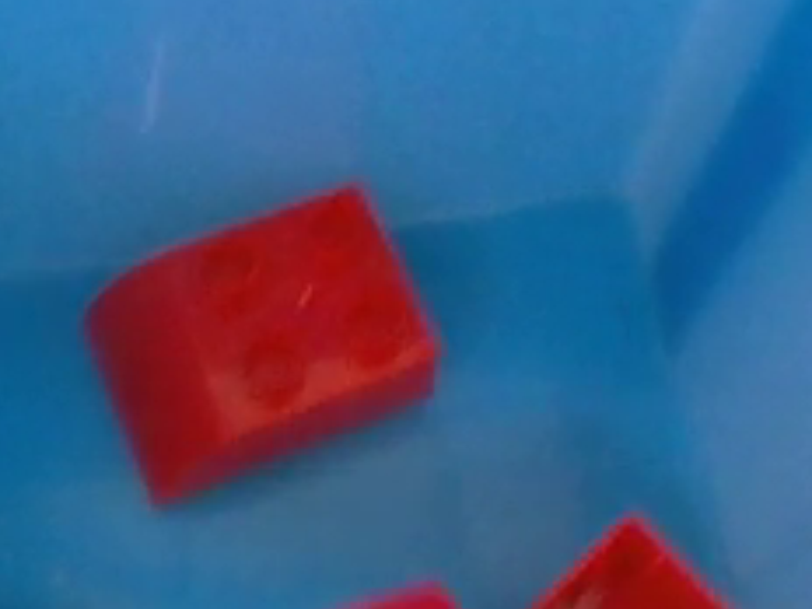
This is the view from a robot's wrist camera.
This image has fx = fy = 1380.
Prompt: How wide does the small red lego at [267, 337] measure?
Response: 1.9 inches.

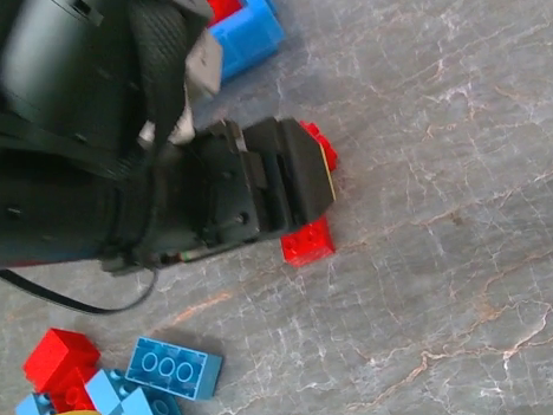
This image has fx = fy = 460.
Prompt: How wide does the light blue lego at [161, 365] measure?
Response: 1.2 inches.

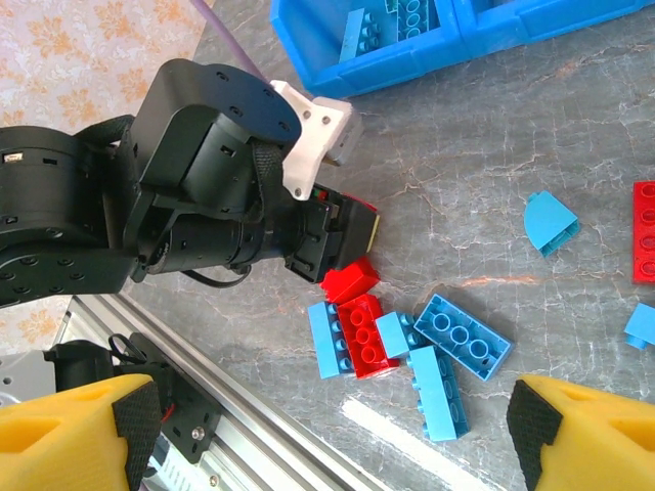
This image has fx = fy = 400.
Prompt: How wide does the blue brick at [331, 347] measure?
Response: 1.0 inches.

